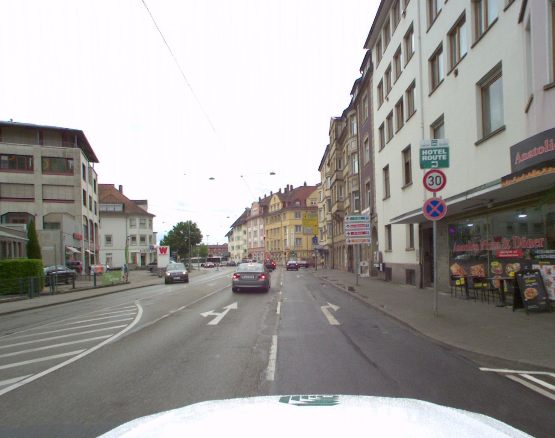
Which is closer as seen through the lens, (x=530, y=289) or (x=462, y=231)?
(x=530, y=289)

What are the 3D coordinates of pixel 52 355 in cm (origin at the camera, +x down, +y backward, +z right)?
(224, -607, -366)

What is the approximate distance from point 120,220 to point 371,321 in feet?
239

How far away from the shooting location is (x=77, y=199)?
42.6m

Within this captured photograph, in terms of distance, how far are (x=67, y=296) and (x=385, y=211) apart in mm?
18348

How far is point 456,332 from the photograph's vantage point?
707 cm

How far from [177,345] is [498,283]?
9182 mm

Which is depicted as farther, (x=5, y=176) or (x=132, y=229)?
(x=132, y=229)

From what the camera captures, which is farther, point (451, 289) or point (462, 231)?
point (462, 231)

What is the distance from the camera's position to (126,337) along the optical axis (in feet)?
24.1

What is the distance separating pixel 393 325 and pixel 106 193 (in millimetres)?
79225

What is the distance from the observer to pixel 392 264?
21148 mm

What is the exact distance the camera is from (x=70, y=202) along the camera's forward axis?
139 ft

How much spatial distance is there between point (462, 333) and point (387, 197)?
51.7 feet

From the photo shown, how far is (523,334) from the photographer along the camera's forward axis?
6477 mm

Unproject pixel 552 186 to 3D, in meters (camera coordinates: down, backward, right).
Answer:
(-0.69, -7.63, 6.02)

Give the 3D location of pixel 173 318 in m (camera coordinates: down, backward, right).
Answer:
(2.61, -9.64, -2.72)

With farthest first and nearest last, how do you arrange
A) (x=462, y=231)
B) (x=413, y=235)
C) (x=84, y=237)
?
(x=84, y=237), (x=413, y=235), (x=462, y=231)

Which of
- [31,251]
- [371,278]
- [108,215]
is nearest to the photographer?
[371,278]

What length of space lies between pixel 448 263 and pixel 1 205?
44.2 metres

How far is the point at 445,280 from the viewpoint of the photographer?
13.9m

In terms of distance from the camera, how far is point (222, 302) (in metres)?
13.0

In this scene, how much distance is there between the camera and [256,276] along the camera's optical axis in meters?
16.5
